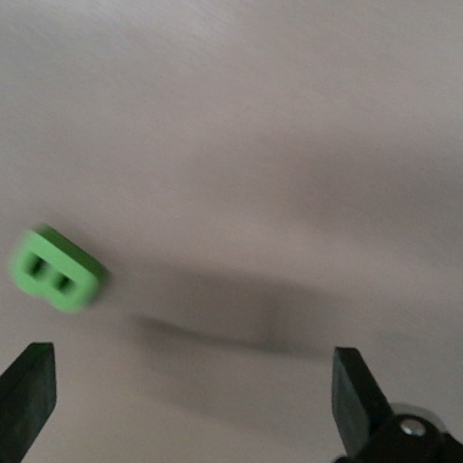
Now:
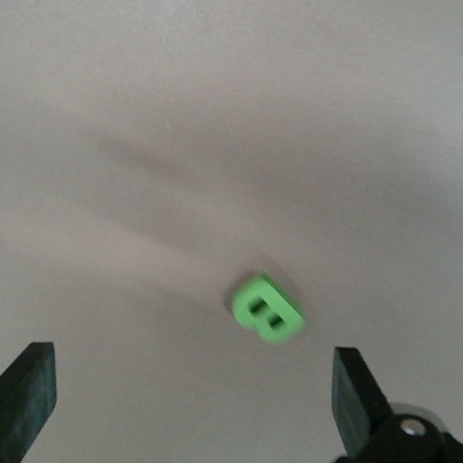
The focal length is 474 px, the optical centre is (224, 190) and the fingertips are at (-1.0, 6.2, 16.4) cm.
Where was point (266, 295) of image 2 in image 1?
[42, 252]
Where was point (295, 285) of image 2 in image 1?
[91, 240]
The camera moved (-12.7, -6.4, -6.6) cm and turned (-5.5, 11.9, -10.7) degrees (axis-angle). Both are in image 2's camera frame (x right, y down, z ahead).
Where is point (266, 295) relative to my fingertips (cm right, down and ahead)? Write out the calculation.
Same point in image 1: (42, 252)
Lens distortion: small
Corrected for the turn = (42, 252) rotated by (5.5, -11.9, 10.7) degrees = (-86, 162)
Disparity in x = -86 - 266 = -352 px
Pixels from centre = -86 - 224 = -310 px
Depth = (focal length * move right - pixels from centre * move ahead) / disparity = (474 * (-12.7) - (-310) * (-6.6)) / (-352) = (-6019.8 - 2046) / (-352) = -8065.8 / (-352) = 22.9 cm
Right of the camera = (x - centre x) * depth / focal length = (266 - 224) * 22.9 / 474 = 2.0 cm
Down from the camera = (y - centre y) * depth / focal length = (295 - 190) * 22.9 / 474 = 5.1 cm
Offset = (right, down, depth) - fingertips = (2.0, 5.1, 22.9) - (-1.0, 6.2, 16.4) = (3.0, -1.1, 6.5) cm
Would closing now pinch that exact spot? no
